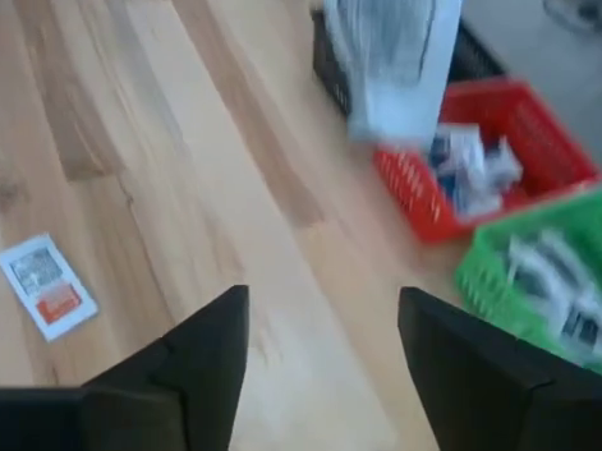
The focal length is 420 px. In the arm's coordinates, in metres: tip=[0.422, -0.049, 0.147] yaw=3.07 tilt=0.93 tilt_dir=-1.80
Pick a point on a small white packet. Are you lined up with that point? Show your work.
Small white packet: pixel (53, 295)
Where the gripper would land if lowered straight down: (248, 402)
Offset right in the image ≈ -0.119 m
Offset up in the image ≈ 0.053 m
Image right, in the arm's axes = (cos(yaw), sin(yaw)) = (cos(3.07), sin(3.07)) = (-0.997, 0.072)
Image up, in the arm's axes = (-sin(yaw), cos(yaw)) = (-0.072, -0.997)
Move = offset right × image right + offset up × image up = -0.119 × (-0.997, 0.072) + 0.053 × (-0.072, -0.997) = (0.115, -0.061) m
Goal = tip + move = (0.422, -0.049) + (0.115, -0.061) = (0.537, -0.110) m
Length of the move = √(0.115² + (-0.061)²) = 0.130 m
Lined up (within 0.02 m)? 0.130 ≥ 0.02, so no
